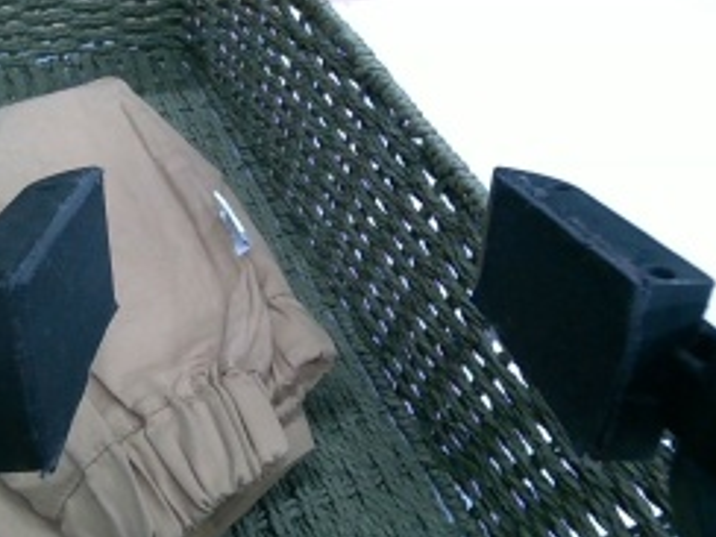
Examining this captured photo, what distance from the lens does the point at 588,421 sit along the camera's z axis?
9.3 centimetres

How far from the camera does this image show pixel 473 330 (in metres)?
0.213

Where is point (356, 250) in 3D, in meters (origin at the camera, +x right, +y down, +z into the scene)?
(-0.001, -0.007, 0.268)

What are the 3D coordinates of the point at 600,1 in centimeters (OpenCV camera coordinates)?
(21.1, -23.6, 59.0)

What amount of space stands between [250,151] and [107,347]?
153 millimetres

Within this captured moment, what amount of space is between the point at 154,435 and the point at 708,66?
54.6cm

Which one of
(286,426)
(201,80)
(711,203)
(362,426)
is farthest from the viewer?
(711,203)

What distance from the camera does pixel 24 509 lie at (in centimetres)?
19.6

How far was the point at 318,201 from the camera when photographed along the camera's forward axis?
282 mm

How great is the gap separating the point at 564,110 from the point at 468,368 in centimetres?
30.0

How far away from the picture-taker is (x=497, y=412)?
0.217 meters

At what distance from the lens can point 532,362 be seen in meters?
0.104

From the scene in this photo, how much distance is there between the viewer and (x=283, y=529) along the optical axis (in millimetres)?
229

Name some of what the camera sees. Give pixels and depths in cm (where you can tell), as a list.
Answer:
- green woven basket (347, 180): 25.6 cm
- folded tan garment (127, 312)

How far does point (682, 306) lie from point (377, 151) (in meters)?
0.159

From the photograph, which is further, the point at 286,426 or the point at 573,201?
the point at 286,426

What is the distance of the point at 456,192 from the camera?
205 mm
